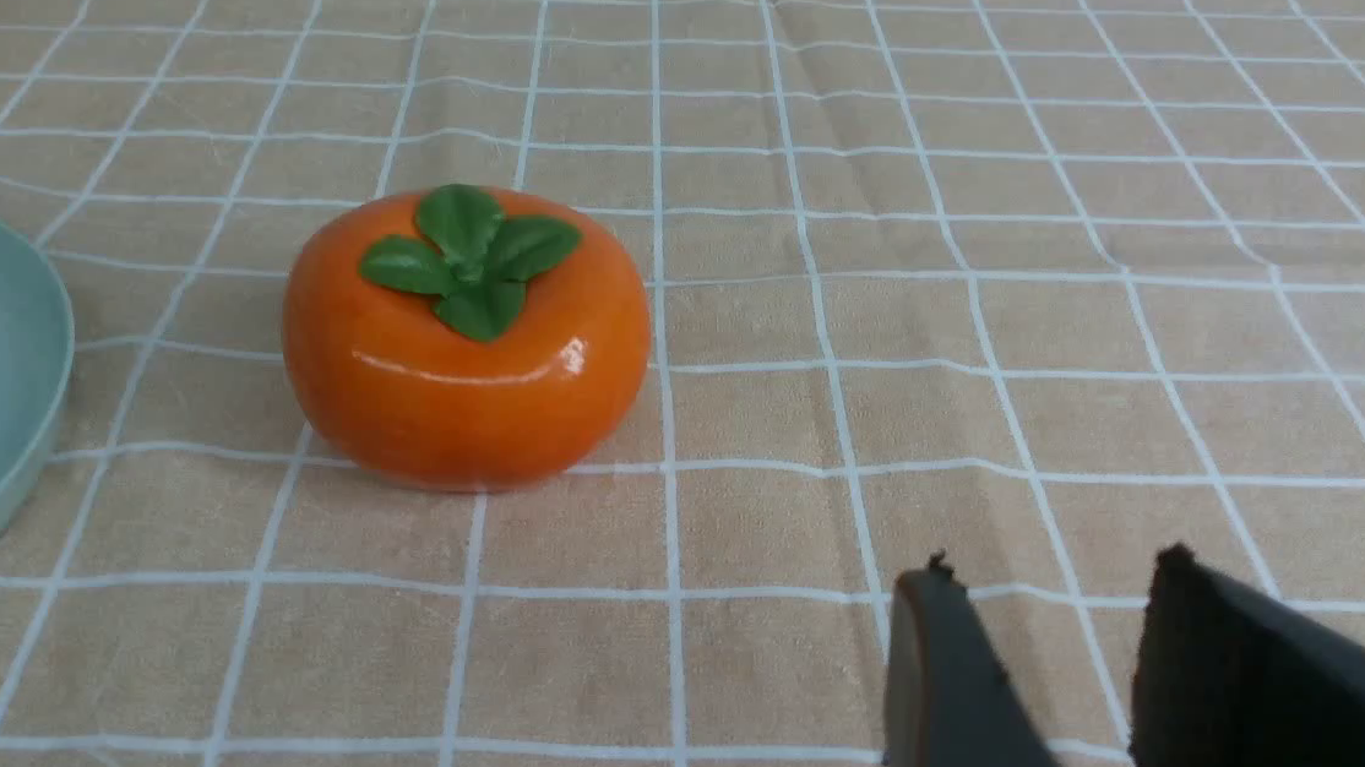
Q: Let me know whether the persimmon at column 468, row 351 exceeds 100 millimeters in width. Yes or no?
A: no
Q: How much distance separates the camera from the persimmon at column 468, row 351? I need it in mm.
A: ~245 millimeters
